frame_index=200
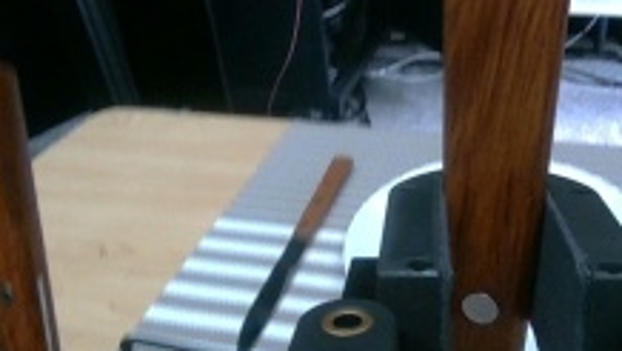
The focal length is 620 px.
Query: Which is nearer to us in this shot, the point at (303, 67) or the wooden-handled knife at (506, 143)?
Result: the wooden-handled knife at (506, 143)
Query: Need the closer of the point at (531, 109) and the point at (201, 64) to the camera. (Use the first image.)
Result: the point at (531, 109)
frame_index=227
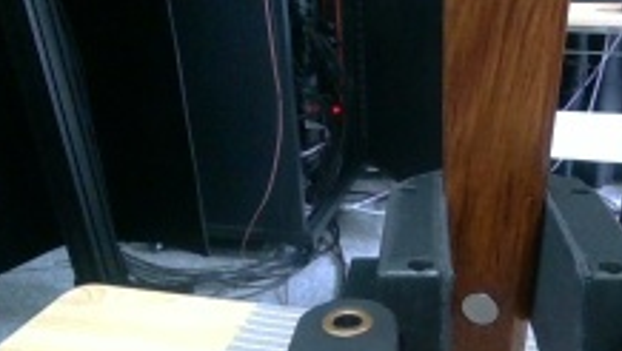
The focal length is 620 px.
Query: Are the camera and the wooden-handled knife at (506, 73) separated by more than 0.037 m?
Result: yes
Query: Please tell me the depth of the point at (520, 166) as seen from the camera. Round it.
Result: ~0.08 m
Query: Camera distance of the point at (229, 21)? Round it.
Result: ~1.55 m
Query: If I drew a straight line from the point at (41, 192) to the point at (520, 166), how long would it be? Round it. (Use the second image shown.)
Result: ~1.70 m
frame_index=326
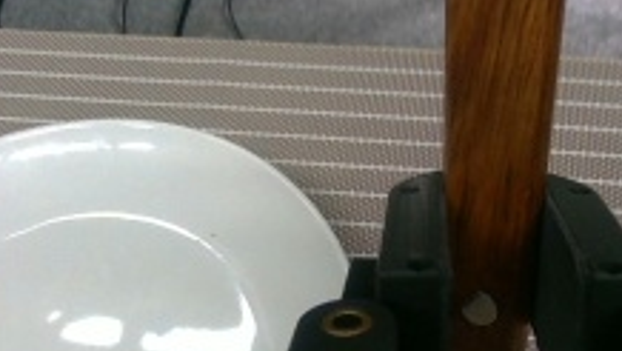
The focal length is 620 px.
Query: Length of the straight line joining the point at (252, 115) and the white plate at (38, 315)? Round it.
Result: ~0.11 m
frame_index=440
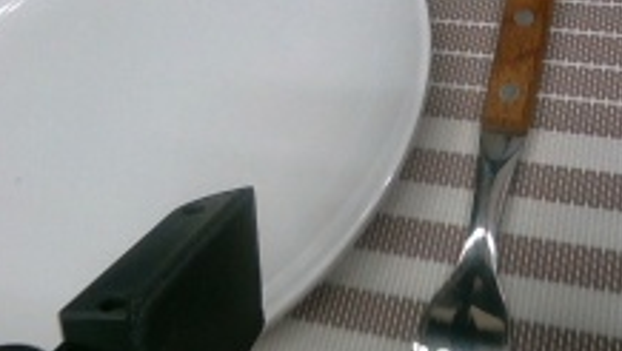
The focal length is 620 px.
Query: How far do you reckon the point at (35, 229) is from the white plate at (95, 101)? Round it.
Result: ~0.05 m
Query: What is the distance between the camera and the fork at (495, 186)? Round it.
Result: ~0.17 m
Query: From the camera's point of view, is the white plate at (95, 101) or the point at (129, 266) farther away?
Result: the white plate at (95, 101)
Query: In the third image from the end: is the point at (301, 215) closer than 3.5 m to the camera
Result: yes
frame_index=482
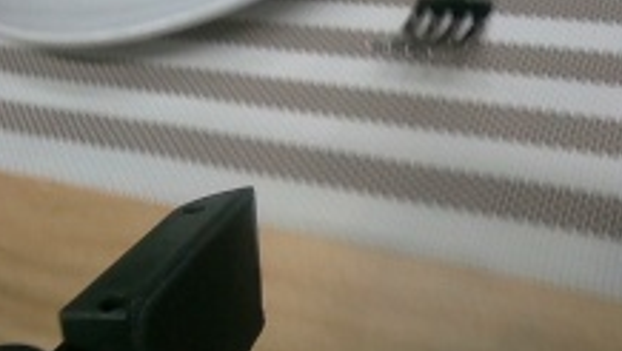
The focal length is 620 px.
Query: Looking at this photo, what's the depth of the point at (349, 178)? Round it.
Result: ~0.17 m
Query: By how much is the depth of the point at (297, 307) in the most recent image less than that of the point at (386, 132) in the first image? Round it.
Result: 0.40 m
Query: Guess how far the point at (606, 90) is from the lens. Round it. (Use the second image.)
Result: ~1.77 m
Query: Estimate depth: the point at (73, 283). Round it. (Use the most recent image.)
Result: ~0.18 m
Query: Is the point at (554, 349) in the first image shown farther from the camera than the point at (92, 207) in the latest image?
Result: no
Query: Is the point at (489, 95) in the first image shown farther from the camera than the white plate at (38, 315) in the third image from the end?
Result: no
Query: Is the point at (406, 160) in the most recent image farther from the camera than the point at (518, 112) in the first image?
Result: yes
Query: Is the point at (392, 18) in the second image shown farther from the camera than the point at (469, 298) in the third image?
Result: yes
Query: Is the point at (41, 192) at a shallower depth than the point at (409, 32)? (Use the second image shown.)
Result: yes
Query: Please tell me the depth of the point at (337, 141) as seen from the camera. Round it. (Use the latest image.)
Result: ~0.18 m
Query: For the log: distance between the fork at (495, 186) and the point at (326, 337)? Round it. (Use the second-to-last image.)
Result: ~0.06 m
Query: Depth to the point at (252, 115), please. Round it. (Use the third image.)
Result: ~0.26 m
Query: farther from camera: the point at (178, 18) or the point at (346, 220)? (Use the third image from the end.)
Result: the point at (178, 18)
